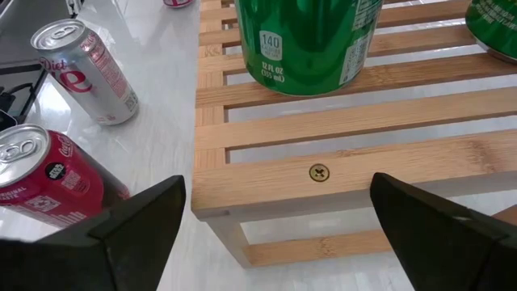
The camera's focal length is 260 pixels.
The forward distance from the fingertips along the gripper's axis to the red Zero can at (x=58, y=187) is 7.8 centimetres.
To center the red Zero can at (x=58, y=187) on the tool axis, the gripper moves 16.3 centimetres left and 4.2 centimetres down.
